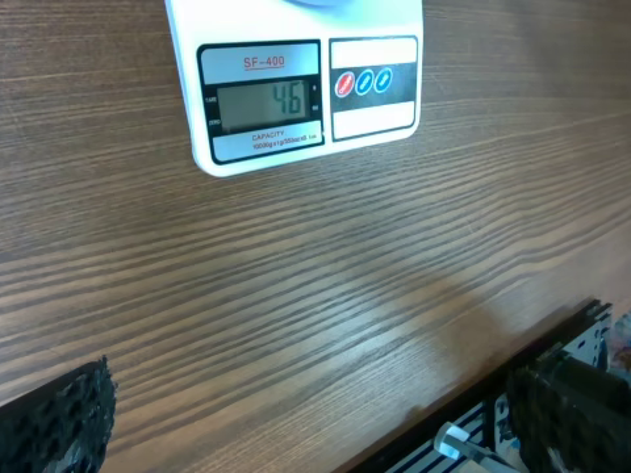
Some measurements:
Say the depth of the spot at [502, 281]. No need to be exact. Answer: ~40 centimetres
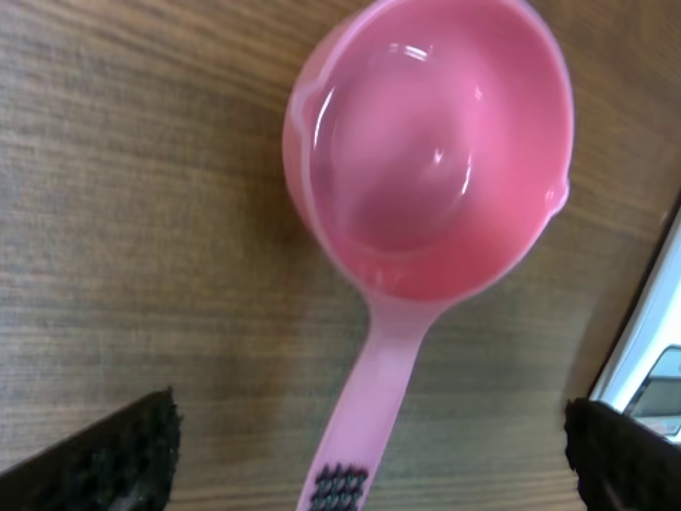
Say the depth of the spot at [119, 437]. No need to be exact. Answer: ~8 centimetres
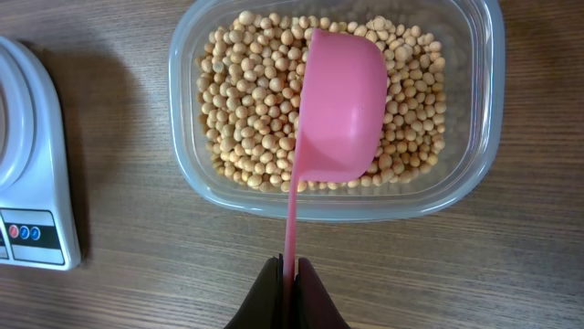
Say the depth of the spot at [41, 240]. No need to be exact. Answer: ~27 centimetres
